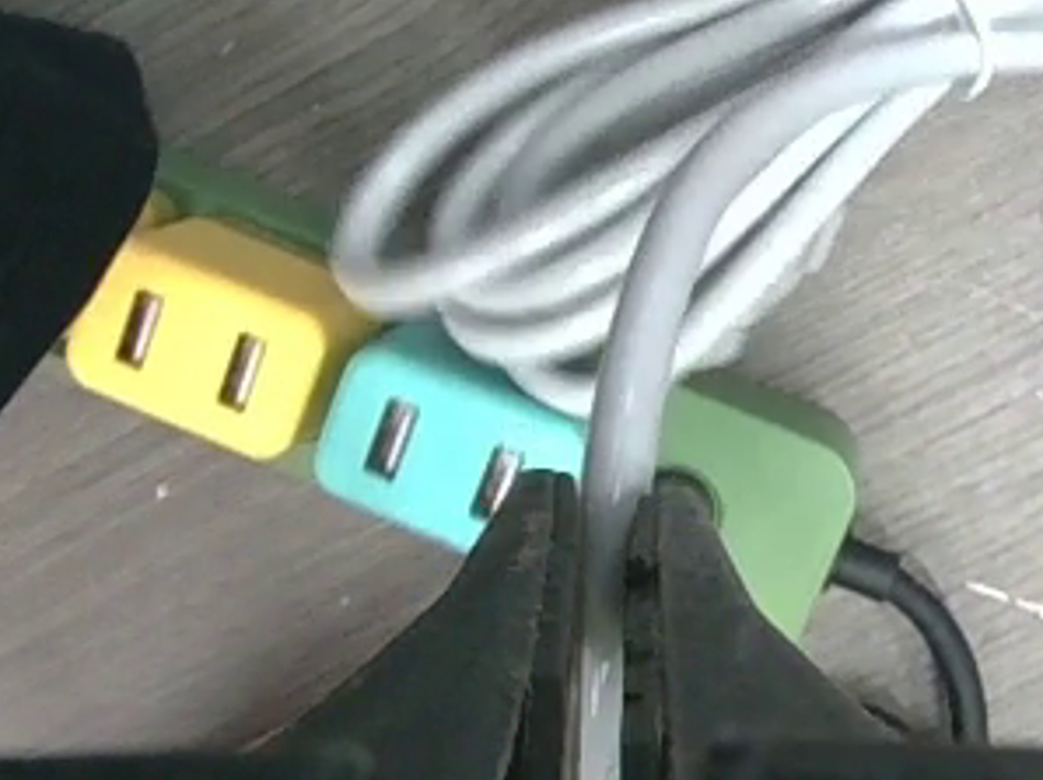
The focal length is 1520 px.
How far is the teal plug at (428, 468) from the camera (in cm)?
23.9
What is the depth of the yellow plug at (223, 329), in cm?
25.1
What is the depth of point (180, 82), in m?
0.310
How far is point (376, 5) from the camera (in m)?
0.303
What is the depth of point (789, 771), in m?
0.036
